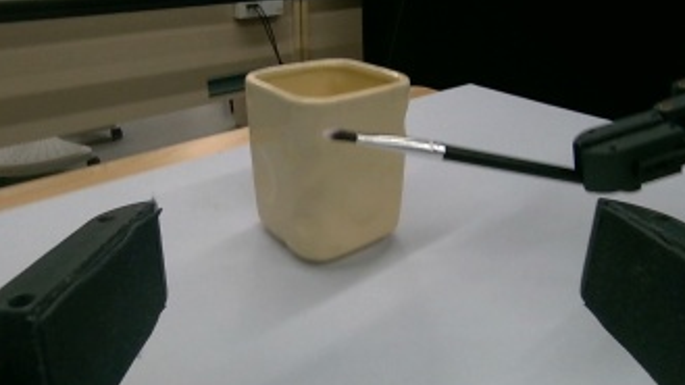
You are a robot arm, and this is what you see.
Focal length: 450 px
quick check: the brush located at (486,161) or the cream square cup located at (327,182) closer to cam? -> brush
